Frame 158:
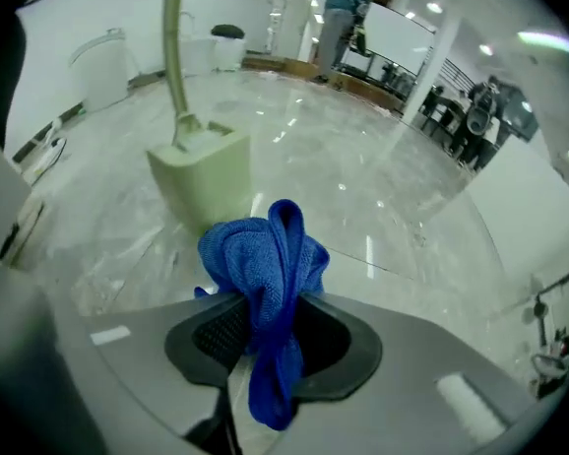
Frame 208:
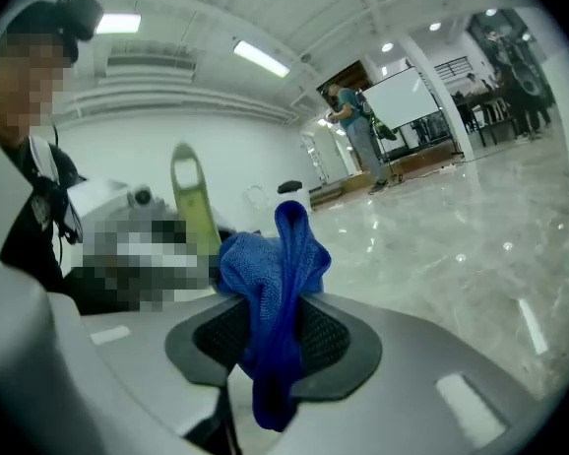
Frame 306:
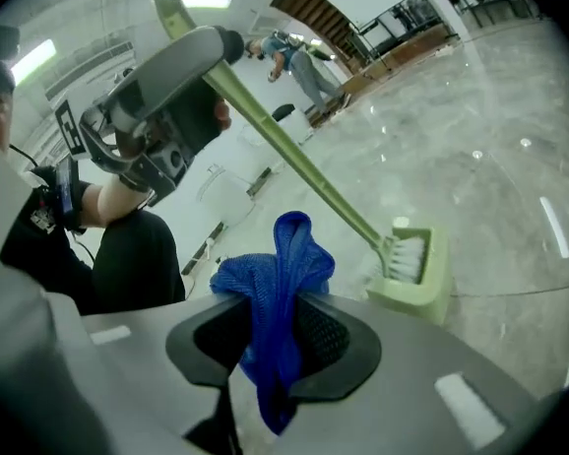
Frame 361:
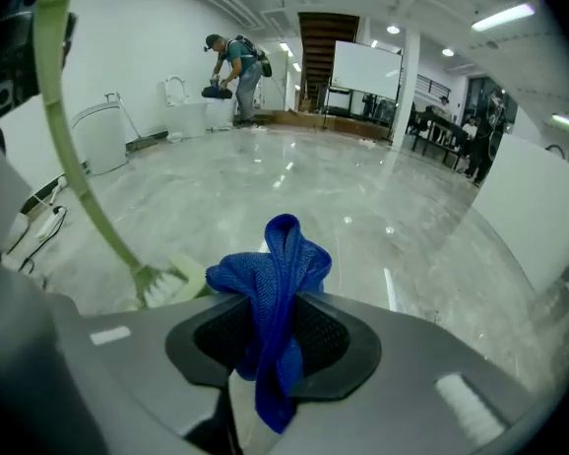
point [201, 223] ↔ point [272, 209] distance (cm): 18.3
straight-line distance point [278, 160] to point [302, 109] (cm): 412.7
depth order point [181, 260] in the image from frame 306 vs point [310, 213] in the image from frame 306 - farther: point [181, 260] in the image from frame 306
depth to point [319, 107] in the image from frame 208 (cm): 366.2
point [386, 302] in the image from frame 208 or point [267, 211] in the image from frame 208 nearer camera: point [386, 302] in the image from frame 208
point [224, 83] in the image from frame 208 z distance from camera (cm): 185.1
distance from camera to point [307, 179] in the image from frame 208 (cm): 407.7
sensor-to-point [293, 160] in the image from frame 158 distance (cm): 28.8
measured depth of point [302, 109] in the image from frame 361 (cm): 349.9
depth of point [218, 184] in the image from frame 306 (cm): 111.7
